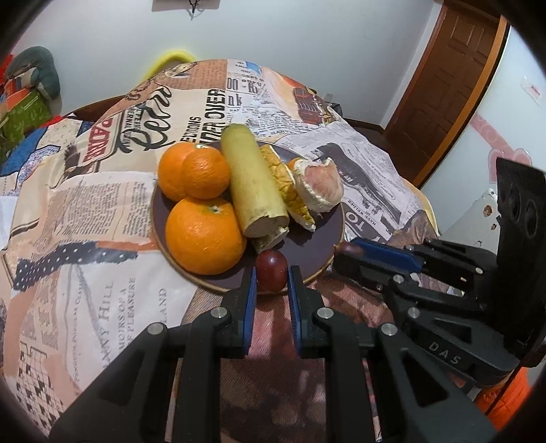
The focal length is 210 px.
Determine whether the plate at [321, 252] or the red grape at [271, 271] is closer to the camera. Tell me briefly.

The red grape, by the look of it.

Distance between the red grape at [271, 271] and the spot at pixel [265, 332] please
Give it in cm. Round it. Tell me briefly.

It's about 6 cm.

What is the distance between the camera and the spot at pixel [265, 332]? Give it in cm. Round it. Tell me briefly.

The camera is 14 cm from the spot at pixel [265, 332].

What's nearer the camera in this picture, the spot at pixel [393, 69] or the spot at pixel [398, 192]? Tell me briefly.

It looks like the spot at pixel [398, 192] is nearer.

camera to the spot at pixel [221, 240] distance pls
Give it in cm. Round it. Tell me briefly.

It's about 13 cm away.

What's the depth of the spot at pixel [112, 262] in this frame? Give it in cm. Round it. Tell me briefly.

Approximately 13 cm.

